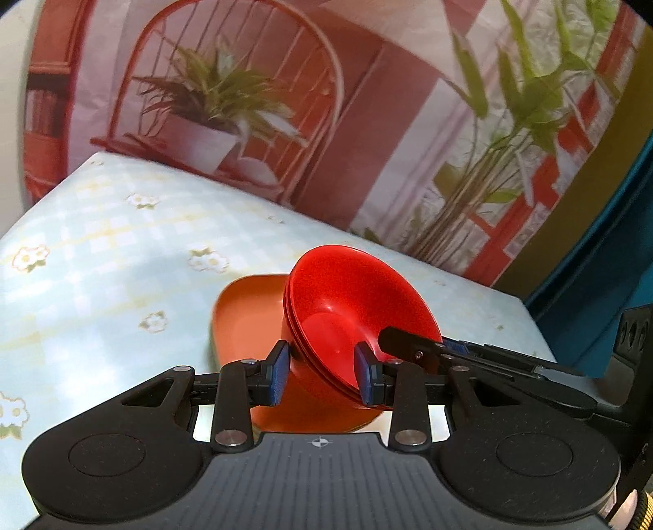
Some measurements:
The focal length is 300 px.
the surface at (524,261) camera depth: 63 cm
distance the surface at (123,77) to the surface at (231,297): 51 cm
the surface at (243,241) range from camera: 37 cm
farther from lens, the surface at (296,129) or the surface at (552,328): The surface at (552,328)
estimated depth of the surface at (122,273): 25 cm
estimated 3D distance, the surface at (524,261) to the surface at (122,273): 79 cm
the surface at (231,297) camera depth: 23 cm
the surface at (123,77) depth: 39 cm
